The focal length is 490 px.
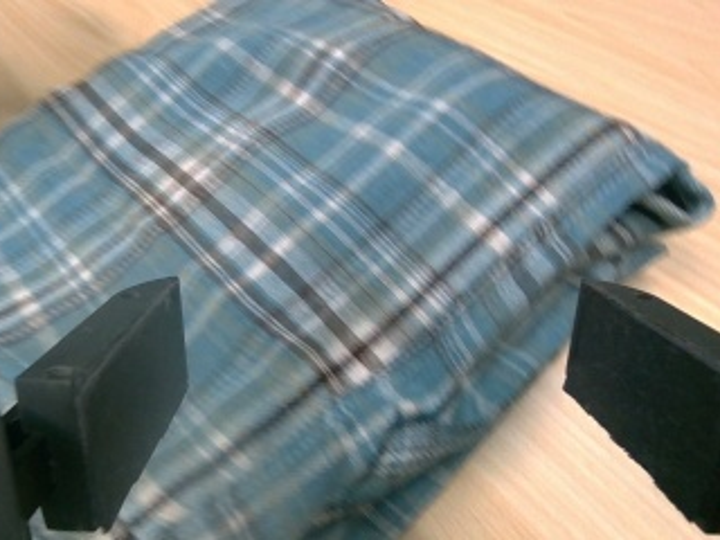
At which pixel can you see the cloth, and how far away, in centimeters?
[309, 246], 17.2 centimeters

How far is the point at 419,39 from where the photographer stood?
201 millimetres

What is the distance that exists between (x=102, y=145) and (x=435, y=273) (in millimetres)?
155

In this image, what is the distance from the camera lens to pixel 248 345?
0.524 feet

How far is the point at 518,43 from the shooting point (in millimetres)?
279

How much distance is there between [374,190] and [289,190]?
0.103ft

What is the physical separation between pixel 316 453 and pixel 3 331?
12.4cm

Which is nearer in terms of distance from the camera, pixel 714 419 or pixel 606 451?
pixel 714 419

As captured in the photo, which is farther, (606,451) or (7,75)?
(7,75)

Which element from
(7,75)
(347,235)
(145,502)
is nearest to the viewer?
(145,502)

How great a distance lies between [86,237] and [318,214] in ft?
0.309

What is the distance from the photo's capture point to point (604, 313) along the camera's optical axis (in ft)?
0.266

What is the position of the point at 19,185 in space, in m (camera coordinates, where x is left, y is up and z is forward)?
(0.148, 0.037, 0.204)

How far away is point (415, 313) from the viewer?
0.167 metres

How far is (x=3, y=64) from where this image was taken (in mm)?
301

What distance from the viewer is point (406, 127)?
18.3cm

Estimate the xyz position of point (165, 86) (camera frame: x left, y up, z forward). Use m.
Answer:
(0.088, 0.083, 0.216)

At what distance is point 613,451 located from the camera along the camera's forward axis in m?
0.165
